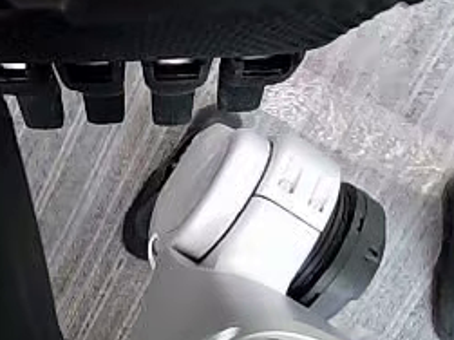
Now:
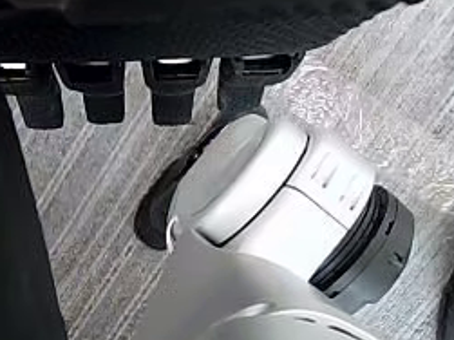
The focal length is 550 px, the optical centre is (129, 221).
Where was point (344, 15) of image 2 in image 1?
on the gripper
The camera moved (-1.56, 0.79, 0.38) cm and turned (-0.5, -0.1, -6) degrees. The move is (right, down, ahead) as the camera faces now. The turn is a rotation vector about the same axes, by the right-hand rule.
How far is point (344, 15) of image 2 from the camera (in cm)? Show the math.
In image 1: it moves with the camera, so can't triangulate
Estimated depth ≈ 6.5 cm
